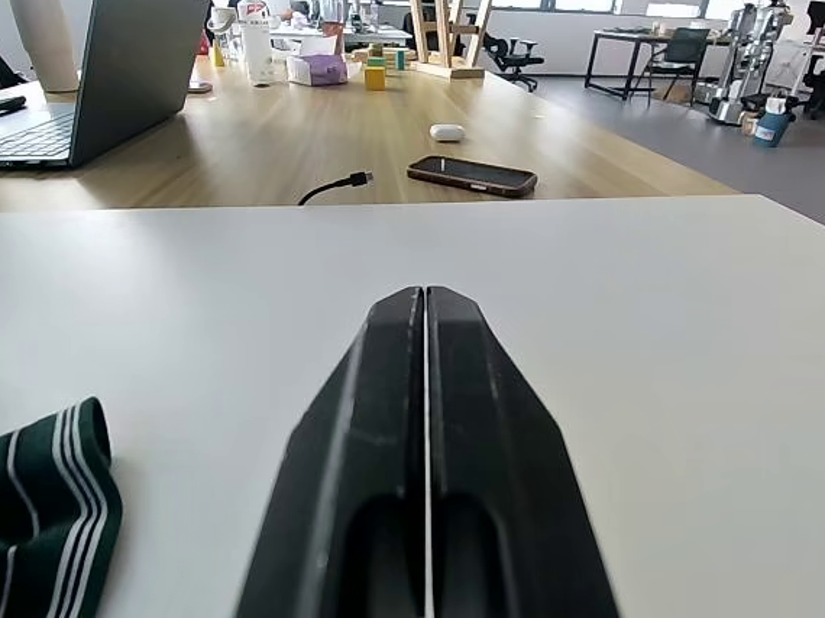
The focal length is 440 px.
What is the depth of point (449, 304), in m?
0.085
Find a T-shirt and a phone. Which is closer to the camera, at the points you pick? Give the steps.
T-shirt: at (18, 502), depth ≈ 15.1 cm
Phone: at (474, 178), depth ≈ 51.8 cm
Comparison: 15.1 < 51.8
Closer to the camera: T-shirt
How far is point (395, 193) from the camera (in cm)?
49.2
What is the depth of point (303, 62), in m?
1.172
